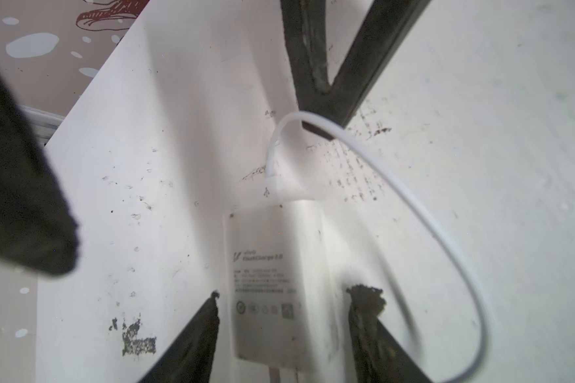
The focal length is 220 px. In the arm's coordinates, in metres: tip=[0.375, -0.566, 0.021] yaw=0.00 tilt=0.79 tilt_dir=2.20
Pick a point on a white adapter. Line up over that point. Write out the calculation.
White adapter: at (284, 326)
Going straight down, the gripper lands at: (280, 309)
Offset right in the image: about 0.006 m
Offset up in the image: about -0.002 m
Image right, in the arm's axes = (cos(yaw), sin(yaw)) = (cos(0.00), sin(0.00)) = (1.000, 0.000)
Image up, in the arm's axes = (-sin(yaw), cos(yaw)) = (0.000, 1.000)
Move = offset right * image right + offset up * image up = 0.006 * (1.000, 0.000) + (-0.002) * (0.000, 1.000) = (0.006, -0.002) m
Target = tip + move = (0.375, -0.566) + (0.006, -0.002) = (0.381, -0.568) m
Length of the move = sqrt(0.006^2 + (-0.002)^2) = 0.006 m
Already lined up (within 0.02 m)? 0.006 < 0.02, so yes
